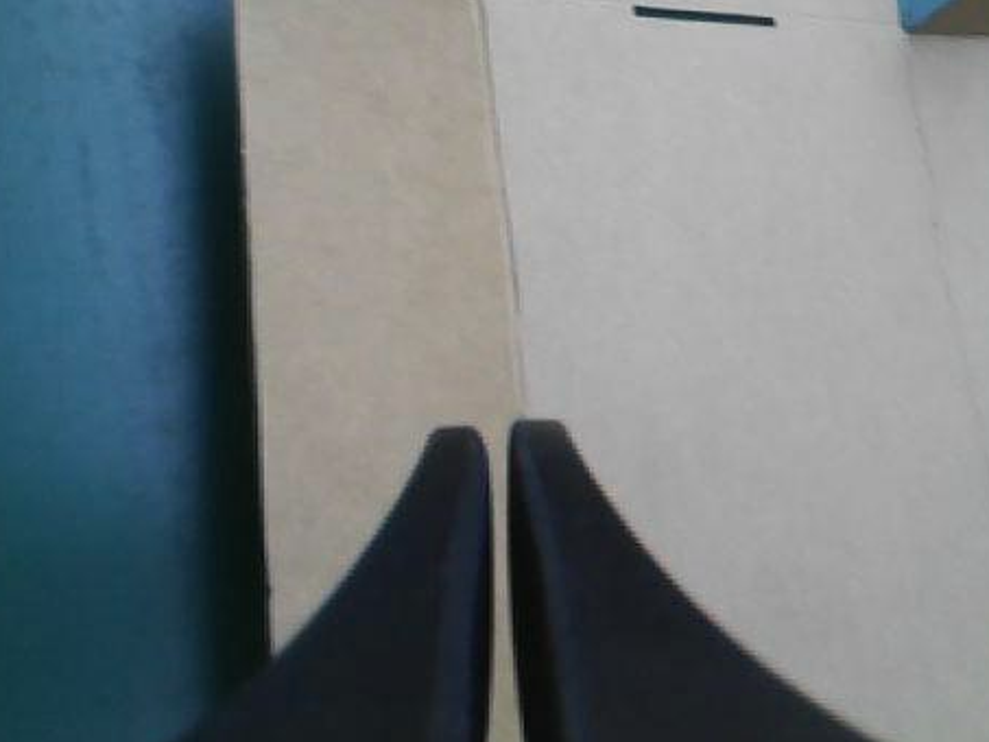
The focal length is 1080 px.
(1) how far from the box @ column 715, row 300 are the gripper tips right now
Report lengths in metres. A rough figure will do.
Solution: 0.25 metres from the fingertips.
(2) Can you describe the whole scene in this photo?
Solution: A close view shows pale cardboard panels, with a tan strip on the left and a greyish-white area on the right that has a dark slot near the top. A blue-teal surface lies along the left side. Two dark gripper fingers reach up from the bottom edge.
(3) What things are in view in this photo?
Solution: Cardboard panels, a blue-teal surface, two dark gripper fingers
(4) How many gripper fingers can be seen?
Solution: There are two gripper fingers.
